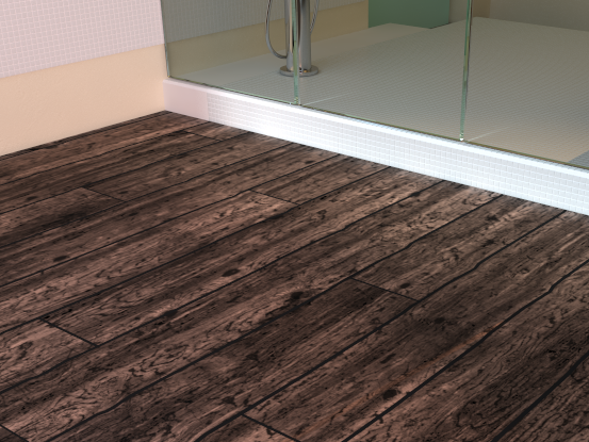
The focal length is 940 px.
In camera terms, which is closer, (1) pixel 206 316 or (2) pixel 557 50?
(1) pixel 206 316

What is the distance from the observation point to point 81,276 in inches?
94.4

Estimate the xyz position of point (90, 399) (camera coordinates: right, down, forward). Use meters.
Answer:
(-0.40, 0.35, 1.88)

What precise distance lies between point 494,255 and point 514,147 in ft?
1.60

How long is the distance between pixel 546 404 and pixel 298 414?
19.1 inches

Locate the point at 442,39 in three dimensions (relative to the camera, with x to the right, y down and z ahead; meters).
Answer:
(0.45, -0.55, 2.84)

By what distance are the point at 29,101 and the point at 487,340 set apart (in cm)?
196

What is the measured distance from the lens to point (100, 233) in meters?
2.65

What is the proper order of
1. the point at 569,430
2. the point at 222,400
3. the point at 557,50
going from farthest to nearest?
the point at 557,50 → the point at 222,400 → the point at 569,430

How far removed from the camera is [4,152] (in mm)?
3306

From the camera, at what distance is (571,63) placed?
258cm

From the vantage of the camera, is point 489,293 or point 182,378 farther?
point 489,293

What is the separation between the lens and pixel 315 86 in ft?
10.7

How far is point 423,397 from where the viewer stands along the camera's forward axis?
6.05ft

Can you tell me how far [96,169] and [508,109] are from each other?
134 cm

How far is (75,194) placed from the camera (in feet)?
9.63

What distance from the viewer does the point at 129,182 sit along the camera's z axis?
3.02m

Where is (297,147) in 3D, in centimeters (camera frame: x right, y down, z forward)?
(1, -26, 332)

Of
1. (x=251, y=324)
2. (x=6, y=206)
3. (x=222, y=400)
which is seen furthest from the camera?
(x=6, y=206)

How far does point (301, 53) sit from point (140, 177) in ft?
2.29

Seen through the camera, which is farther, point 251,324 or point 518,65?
point 518,65

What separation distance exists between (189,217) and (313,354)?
855mm

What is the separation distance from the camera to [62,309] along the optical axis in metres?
2.24
